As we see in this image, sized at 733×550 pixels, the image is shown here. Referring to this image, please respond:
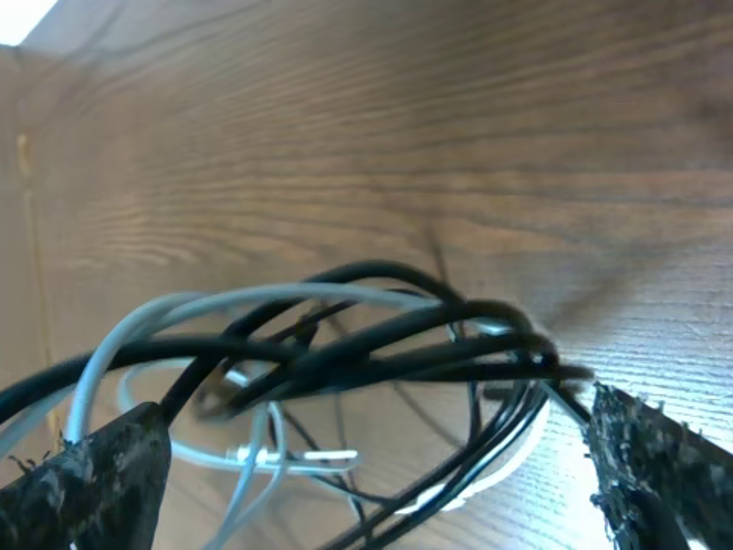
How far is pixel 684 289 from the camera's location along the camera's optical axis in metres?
0.207

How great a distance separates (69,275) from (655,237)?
73.8 centimetres

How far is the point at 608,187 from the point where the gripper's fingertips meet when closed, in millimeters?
183

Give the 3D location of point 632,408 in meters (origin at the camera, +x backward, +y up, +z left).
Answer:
(-0.085, -0.023, -0.046)

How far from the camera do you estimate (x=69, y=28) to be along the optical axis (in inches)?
24.31

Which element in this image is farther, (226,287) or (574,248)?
(226,287)

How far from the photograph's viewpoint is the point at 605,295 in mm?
228

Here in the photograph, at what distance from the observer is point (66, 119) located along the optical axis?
2.142ft

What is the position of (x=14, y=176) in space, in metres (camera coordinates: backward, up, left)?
(-0.782, 0.158, 0.562)

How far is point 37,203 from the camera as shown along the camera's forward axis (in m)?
0.773

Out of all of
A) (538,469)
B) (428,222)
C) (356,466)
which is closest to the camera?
(538,469)

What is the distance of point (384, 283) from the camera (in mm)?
316

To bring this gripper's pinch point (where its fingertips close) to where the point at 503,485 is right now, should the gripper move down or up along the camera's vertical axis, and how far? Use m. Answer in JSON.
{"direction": "down", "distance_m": 0.082}

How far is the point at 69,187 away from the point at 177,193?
0.973ft

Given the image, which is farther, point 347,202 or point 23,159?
point 23,159

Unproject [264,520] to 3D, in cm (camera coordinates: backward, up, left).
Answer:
(-43.6, -21.6, 8.9)

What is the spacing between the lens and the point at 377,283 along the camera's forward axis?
1.044 ft

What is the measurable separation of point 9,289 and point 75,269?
189mm

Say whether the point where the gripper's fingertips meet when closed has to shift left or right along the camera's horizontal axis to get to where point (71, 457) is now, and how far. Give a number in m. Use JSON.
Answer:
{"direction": "left", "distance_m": 0.043}

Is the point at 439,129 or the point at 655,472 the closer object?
the point at 655,472

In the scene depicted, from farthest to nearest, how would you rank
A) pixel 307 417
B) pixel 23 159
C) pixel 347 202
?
pixel 23 159
pixel 307 417
pixel 347 202

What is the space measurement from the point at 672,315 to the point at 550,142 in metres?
0.095

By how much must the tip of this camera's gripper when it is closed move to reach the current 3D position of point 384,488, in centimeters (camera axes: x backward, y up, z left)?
(-24.1, -11.0, -1.3)

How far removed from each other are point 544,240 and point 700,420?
0.102 meters

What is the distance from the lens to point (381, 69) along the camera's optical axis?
30.0cm

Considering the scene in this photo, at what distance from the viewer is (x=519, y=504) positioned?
26.8cm

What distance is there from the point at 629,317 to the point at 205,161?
362 millimetres
